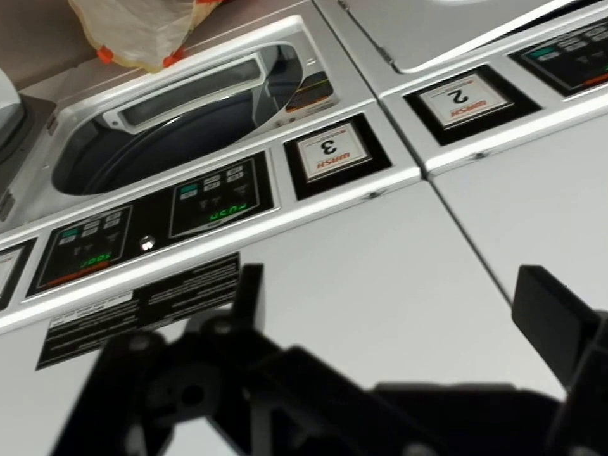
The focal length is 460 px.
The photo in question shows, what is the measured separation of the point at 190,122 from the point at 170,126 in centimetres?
6.1

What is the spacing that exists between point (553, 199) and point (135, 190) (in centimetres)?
54.1

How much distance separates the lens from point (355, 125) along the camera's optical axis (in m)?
0.623

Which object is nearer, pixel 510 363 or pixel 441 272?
pixel 510 363

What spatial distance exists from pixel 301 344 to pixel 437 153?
0.879 ft

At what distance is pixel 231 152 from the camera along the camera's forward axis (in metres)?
0.671

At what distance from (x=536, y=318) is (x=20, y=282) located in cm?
64.1

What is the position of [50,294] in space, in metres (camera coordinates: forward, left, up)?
(0.565, 0.310, -0.082)

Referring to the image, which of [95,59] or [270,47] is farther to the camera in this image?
[95,59]

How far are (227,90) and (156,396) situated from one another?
1115mm

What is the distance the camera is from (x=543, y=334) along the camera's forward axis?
14.1cm

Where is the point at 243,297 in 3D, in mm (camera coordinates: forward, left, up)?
(134, 17, -20)

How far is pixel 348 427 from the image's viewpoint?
0.248 feet

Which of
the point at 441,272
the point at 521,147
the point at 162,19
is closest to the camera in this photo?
the point at 441,272

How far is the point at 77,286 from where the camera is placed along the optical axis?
560 millimetres

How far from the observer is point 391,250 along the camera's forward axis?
0.454 m

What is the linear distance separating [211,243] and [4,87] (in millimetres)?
741

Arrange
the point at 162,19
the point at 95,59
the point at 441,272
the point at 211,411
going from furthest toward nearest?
1. the point at 95,59
2. the point at 162,19
3. the point at 441,272
4. the point at 211,411

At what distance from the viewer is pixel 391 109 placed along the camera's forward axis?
0.622 metres

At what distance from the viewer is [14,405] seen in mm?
460

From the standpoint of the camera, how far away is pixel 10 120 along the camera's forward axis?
3.055 feet

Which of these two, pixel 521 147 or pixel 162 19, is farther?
pixel 162 19

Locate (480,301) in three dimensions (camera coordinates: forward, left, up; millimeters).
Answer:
(383, -145, -61)
